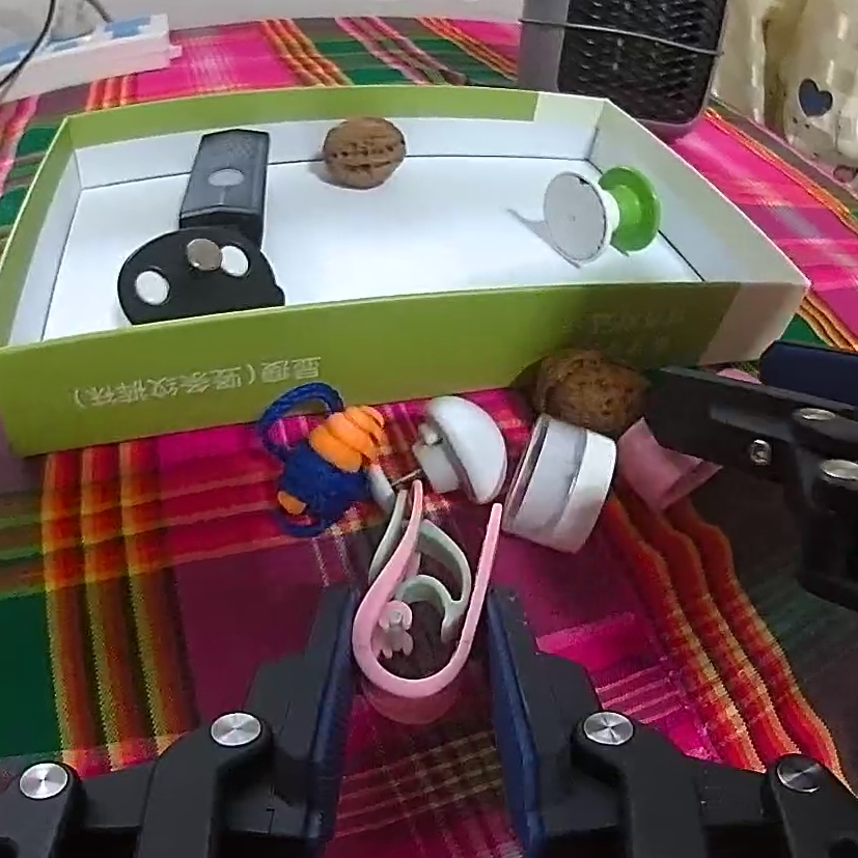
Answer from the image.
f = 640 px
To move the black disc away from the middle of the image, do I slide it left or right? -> Left
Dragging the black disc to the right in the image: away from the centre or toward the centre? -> Toward the centre
